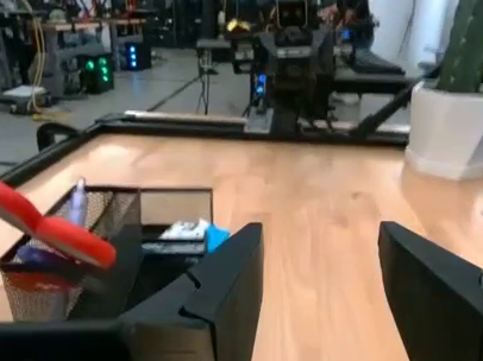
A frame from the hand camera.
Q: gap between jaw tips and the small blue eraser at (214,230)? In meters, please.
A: roughly 0.296 meters
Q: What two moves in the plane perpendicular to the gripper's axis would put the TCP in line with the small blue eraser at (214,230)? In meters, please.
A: left: 0.080 meters, then down: 0.138 meters
